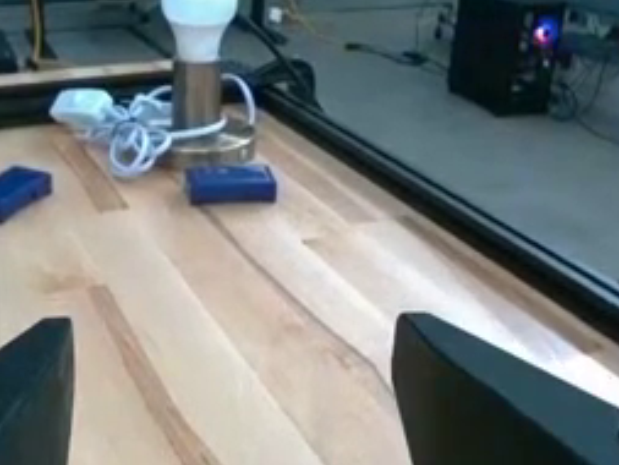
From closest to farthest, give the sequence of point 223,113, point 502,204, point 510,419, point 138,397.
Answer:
point 510,419 < point 138,397 < point 223,113 < point 502,204

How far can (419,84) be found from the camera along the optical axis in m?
3.912

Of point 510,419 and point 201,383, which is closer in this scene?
point 510,419

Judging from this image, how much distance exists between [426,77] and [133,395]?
379.0 cm

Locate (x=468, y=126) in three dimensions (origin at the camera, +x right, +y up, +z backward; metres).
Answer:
(0.625, 0.431, -3.384)

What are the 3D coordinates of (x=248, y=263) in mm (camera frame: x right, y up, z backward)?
(-39, -19, -491)

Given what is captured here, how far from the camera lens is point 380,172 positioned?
620 mm

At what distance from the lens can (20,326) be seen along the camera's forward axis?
40.6cm

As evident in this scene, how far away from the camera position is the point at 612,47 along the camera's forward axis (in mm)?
3445

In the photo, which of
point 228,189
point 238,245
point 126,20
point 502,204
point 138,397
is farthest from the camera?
point 126,20

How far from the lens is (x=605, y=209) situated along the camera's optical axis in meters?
2.712

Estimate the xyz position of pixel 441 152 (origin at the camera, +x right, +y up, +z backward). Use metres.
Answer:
(0.474, 0.296, -3.091)

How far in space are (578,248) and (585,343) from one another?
2087mm

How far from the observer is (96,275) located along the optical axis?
46.2cm

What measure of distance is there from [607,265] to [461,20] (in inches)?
62.30

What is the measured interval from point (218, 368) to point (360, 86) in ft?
11.550

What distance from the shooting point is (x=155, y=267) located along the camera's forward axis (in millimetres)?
475

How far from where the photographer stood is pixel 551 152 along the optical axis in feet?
10.380

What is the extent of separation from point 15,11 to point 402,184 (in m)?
3.680

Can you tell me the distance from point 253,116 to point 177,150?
3.74 inches

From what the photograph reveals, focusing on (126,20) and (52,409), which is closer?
(52,409)

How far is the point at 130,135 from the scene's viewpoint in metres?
0.619

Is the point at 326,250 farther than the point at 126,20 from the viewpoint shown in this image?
No
